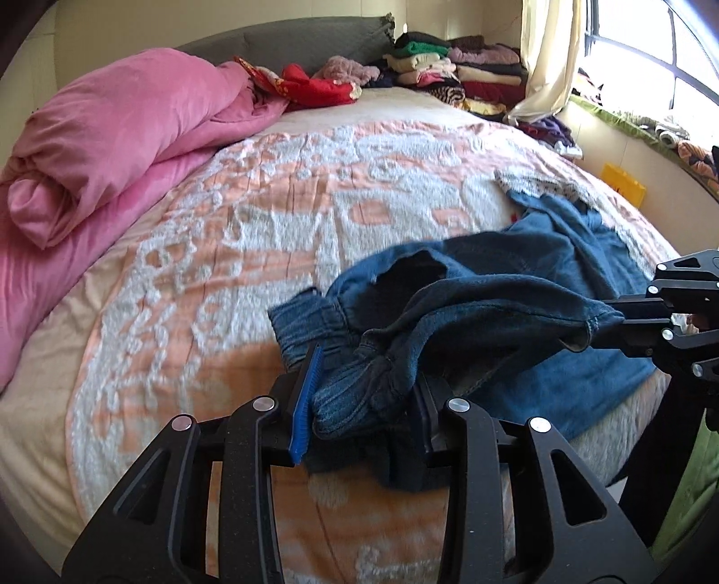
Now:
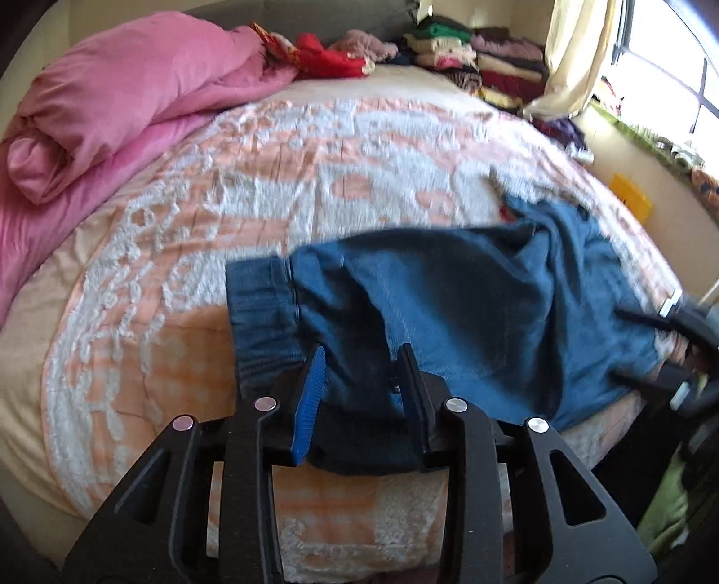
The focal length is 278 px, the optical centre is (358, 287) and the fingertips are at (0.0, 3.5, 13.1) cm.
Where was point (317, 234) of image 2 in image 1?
[346, 262]
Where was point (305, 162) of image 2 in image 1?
[319, 191]
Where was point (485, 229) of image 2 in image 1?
[505, 236]
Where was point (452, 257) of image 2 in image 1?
[482, 266]
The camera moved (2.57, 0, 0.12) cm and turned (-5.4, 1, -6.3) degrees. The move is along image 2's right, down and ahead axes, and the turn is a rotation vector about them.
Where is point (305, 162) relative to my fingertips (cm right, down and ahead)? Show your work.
Match in image 1: (319, 191)
Lens distortion: too large to triangulate
Depth ~ 31.3 cm
Right of the camera ~ -6.5 cm
Down from the camera ~ -15.4 cm
From the fingertips = (right, down, depth) - fingertips = (-6.5, -15.4, 31.3) - (0.0, 3.5, 13.1) = (-6.5, -18.9, 18.2) cm
Would closing now pinch that exact spot? no
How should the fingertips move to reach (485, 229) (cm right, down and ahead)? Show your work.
Match in image 1: (505, 236)
Lens distortion: too large to triangulate
Depth ~ 23.0 cm
Right of the camera ~ 11.5 cm
Down from the camera ~ -5.3 cm
From the fingertips = (right, down, depth) - fingertips = (11.5, -5.3, 23.0) - (0.0, 3.5, 13.1) = (11.5, -8.8, 9.9) cm
Would closing now pinch that exact spot? no
